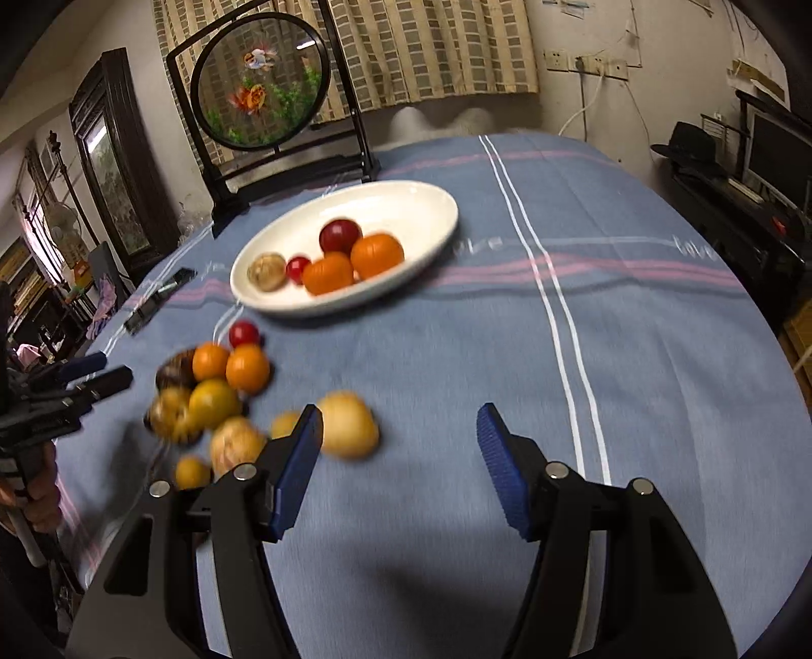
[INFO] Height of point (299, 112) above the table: 15.5 cm
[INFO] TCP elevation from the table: 4.3 cm
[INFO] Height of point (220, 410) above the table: 2.2 cm
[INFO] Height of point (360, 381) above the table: 0.0 cm
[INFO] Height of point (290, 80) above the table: 22.5 cm
